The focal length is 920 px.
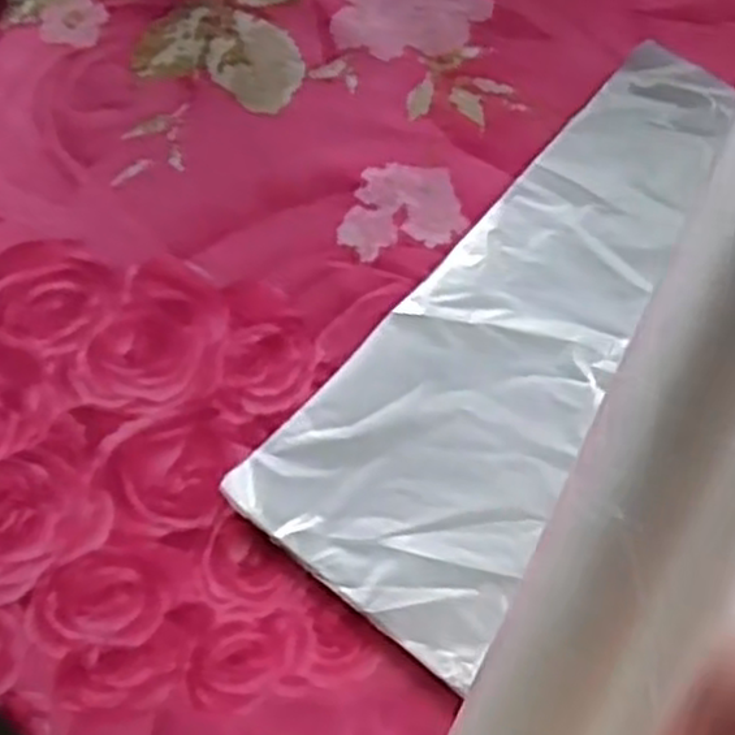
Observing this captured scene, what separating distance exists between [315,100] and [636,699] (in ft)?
1.282

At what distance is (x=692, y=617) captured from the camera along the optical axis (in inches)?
6.67

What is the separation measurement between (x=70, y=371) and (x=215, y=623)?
0.142 metres

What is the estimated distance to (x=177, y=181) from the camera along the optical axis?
494mm

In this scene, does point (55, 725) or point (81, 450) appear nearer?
point (55, 725)

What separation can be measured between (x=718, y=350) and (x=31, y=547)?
0.346 metres

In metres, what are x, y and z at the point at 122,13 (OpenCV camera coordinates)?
(-0.131, -0.195, 0.547)

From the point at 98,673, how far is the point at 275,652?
75 mm

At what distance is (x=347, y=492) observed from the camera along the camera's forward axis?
39.6 cm

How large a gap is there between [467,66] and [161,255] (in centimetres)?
18.5

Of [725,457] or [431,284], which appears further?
[431,284]

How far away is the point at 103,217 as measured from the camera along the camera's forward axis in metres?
0.491

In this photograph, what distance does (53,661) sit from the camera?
40.4 centimetres

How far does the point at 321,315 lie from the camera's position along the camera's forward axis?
0.441 m

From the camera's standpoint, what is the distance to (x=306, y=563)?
15.31 inches

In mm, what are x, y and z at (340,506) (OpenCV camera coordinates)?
(-10, 59, 394)

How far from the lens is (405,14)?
0.508 metres

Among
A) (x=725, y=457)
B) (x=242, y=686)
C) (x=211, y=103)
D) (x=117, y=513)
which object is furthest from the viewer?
(x=211, y=103)

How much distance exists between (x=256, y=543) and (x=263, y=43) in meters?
0.275

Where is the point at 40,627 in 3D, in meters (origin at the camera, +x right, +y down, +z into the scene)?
(-0.135, 0.110, 0.411)

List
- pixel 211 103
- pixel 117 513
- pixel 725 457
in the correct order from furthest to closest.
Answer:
1. pixel 211 103
2. pixel 117 513
3. pixel 725 457

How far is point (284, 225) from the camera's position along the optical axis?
470mm

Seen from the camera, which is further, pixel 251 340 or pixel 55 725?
pixel 251 340
